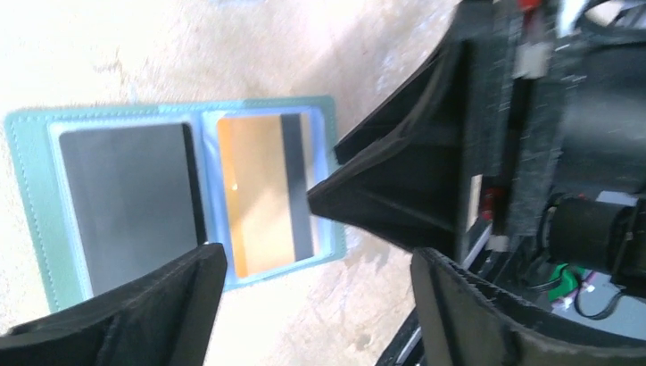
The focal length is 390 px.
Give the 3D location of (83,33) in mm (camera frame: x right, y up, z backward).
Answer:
(-107, 67, -175)

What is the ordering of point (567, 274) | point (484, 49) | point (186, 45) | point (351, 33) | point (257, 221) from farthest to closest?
point (567, 274) > point (351, 33) > point (257, 221) > point (186, 45) > point (484, 49)

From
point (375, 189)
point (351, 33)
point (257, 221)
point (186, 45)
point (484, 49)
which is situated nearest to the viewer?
point (484, 49)

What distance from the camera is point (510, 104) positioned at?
0.116 metres

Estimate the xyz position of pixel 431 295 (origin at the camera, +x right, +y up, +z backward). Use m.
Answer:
(0.034, -0.035, -0.118)

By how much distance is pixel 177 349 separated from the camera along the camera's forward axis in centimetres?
10.3

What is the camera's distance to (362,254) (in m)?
0.267

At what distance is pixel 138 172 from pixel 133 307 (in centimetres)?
11.8

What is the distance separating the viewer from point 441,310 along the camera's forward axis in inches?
4.23

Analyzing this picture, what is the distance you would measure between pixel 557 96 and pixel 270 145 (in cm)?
14.6

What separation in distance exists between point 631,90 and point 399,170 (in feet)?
0.264

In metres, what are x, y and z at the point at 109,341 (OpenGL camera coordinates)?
(-0.040, -0.030, -0.073)

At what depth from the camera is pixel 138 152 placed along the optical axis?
187 millimetres

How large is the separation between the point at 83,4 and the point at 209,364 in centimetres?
19.3

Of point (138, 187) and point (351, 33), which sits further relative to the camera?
point (351, 33)

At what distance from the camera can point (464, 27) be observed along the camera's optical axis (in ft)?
0.345

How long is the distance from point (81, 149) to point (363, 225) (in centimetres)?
13.4

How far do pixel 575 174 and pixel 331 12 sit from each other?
6.51 inches

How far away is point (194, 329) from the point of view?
11.5 centimetres

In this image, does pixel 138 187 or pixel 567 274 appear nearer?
pixel 138 187

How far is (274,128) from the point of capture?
217mm

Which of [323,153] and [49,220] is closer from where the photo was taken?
[49,220]

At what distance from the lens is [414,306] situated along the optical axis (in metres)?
0.300
